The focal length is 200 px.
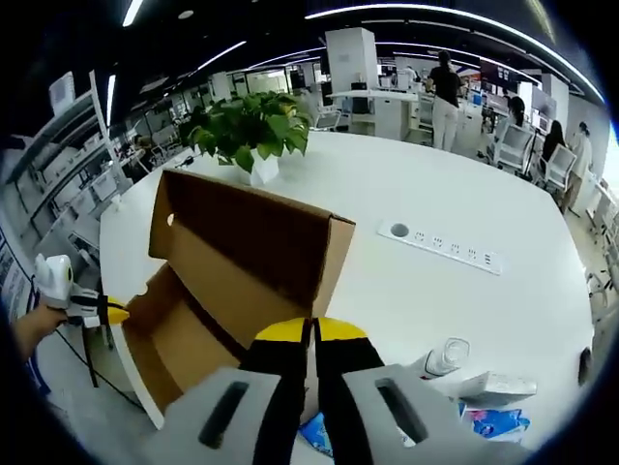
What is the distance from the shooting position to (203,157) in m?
1.036

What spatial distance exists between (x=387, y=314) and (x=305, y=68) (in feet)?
21.172

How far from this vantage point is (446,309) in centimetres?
25.6

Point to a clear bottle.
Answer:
(447, 356)

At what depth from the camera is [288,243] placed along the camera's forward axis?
17.3 cm

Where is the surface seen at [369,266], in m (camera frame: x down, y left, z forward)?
(0.067, -0.105, 0.347)

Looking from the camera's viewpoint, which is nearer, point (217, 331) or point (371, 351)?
point (371, 351)

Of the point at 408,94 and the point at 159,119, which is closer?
the point at 408,94

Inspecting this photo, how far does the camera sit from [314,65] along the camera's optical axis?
4.428 m

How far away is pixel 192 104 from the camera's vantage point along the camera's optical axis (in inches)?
186.47

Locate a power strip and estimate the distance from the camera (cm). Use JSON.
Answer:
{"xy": [440, 244], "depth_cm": 35.3}

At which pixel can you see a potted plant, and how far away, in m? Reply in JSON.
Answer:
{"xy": [253, 131], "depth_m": 0.487}

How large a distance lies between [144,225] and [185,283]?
1.913ft

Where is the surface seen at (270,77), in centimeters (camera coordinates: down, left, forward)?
(-469.9, 124.9, 494.3)

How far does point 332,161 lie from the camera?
0.688 metres

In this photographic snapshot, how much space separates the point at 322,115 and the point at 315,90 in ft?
11.363

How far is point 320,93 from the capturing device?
4705 millimetres

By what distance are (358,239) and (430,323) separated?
214 millimetres

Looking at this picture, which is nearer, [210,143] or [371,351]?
[371,351]

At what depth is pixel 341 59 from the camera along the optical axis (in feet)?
12.512
